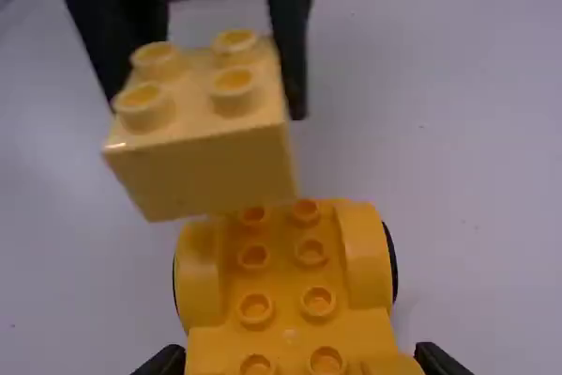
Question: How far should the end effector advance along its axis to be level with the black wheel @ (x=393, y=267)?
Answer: 0.7 inches ahead.

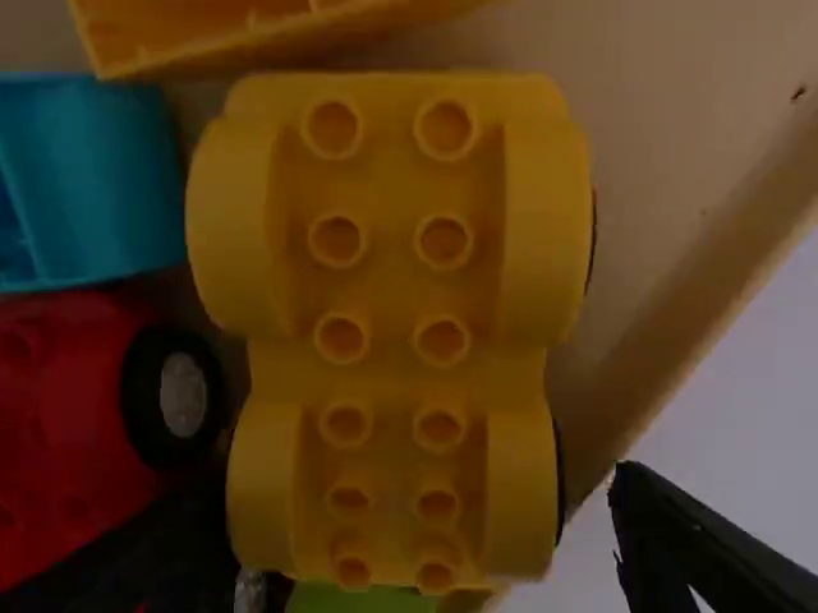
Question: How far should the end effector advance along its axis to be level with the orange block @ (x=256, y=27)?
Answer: 0.4 inches ahead.

